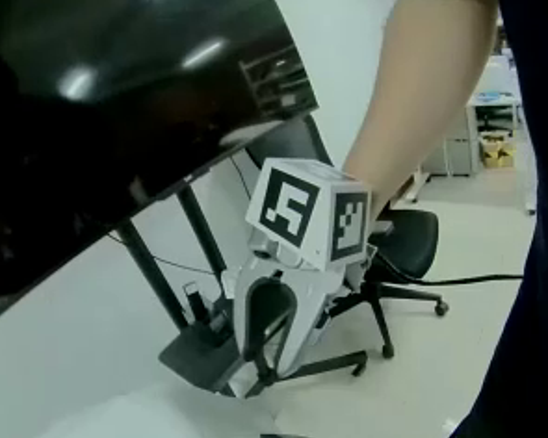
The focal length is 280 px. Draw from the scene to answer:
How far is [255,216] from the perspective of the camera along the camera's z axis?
0.822 ft

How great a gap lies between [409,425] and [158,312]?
1.051 metres

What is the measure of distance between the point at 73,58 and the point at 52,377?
3.107 feet

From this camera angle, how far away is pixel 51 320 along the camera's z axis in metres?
0.667

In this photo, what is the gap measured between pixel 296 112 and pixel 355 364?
959mm

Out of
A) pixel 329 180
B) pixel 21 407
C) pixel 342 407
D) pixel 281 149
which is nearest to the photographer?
pixel 329 180

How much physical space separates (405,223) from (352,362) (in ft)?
2.080

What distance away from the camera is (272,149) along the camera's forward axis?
1.217 m

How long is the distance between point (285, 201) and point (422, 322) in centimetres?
134.4

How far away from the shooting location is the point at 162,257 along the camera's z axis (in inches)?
38.58

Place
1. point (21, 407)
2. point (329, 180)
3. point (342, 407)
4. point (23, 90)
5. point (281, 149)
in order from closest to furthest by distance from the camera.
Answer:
point (329, 180) < point (23, 90) < point (21, 407) < point (342, 407) < point (281, 149)

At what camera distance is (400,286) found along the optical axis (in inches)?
56.41

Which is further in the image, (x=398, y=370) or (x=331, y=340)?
(x=331, y=340)

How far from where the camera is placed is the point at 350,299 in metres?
1.369

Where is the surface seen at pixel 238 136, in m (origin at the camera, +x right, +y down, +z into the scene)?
(-0.082, -0.208, 0.724)

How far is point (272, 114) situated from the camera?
820 millimetres

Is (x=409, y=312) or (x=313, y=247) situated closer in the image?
(x=313, y=247)

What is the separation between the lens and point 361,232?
236mm

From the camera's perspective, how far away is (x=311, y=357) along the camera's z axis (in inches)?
48.38

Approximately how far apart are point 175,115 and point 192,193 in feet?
0.830

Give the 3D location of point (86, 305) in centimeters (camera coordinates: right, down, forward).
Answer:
(-61.8, 26.2, 76.0)

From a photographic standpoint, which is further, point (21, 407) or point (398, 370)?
point (398, 370)

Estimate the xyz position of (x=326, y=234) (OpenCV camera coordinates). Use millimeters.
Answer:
(36, 10, 204)
